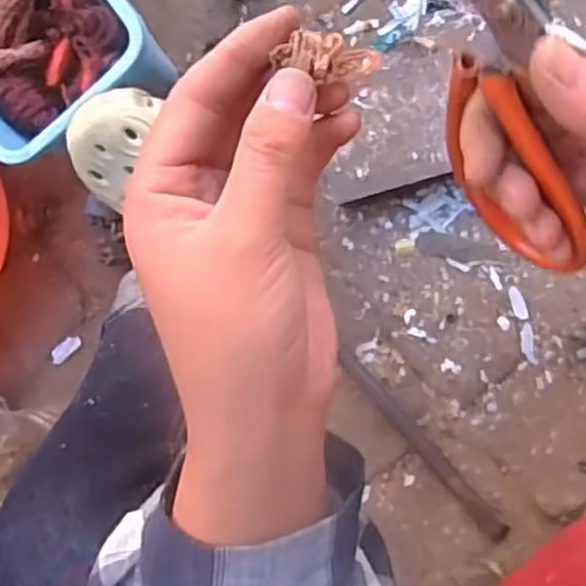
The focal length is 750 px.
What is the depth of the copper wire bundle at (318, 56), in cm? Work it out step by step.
Edges: (271, 53), (380, 65)
Physical size ≈ 3.6 cm
Apparent size = √((380 - 271)² + (65 - 53)²) = 110 px
Depth = focal length × physical size / apparent size = 750 × 3.6 / 110 = 24.5 cm
